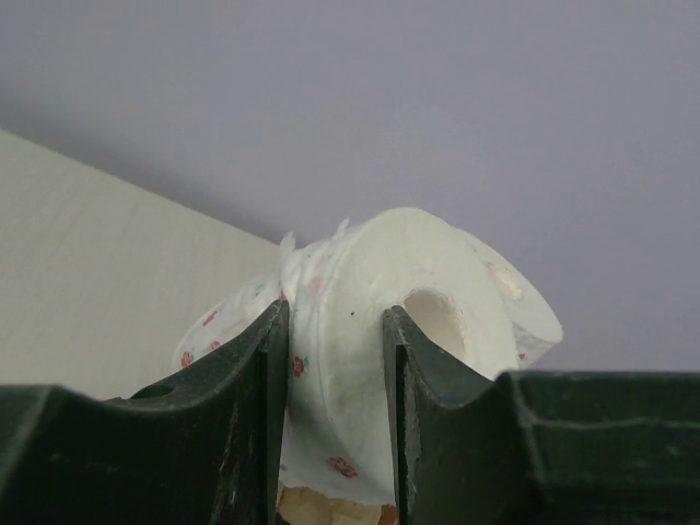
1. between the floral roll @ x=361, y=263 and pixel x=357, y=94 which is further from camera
That would be pixel x=357, y=94.
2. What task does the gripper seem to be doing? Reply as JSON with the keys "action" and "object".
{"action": "grasping", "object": "toilet paper roll"}
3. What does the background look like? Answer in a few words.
Plain pale grey and off-white surfaces
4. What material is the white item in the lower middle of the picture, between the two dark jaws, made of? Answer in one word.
Paper
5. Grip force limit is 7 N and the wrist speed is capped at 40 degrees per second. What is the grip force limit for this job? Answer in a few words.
7 N
